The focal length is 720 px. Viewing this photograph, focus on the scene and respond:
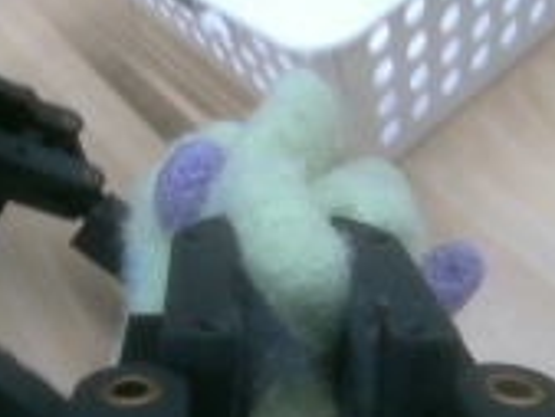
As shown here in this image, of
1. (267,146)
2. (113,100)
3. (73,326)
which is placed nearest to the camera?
(267,146)

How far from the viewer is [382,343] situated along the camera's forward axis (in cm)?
7.6

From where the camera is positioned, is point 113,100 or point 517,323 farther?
point 113,100

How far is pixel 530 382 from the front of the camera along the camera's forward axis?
0.240ft

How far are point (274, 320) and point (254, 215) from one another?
0.015 m

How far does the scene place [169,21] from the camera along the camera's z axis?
346mm

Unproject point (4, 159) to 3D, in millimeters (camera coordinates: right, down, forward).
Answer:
(-81, -15, 206)

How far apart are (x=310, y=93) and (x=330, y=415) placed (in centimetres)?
6.3

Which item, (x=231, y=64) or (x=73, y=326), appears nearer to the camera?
(x=73, y=326)

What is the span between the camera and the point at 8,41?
388 mm

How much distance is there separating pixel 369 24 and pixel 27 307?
178 millimetres

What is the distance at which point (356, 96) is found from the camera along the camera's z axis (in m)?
0.237

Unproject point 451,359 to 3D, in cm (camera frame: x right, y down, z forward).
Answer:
(1.8, 1.6, 7.6)

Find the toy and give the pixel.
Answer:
(290, 185)

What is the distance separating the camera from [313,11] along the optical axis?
0.342 meters

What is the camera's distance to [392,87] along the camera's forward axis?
24.6 cm

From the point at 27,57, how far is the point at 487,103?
9.31 inches

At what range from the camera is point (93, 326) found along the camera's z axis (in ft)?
0.904
